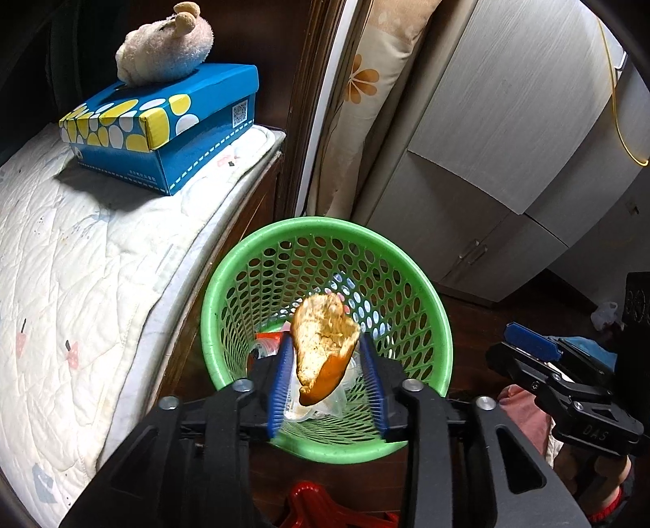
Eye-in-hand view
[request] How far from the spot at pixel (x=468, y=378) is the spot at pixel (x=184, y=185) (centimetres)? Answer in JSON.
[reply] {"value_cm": 99.9}
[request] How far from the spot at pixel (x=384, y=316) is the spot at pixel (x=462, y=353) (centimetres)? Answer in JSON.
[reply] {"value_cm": 66.9}
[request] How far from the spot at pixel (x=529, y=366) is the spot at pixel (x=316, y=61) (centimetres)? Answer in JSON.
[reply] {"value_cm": 35.7}
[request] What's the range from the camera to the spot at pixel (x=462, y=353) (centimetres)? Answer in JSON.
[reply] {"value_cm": 81.8}
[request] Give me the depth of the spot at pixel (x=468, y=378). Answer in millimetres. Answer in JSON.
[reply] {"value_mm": 768}
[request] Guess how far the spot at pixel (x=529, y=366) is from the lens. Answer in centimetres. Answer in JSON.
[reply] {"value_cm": 10.0}
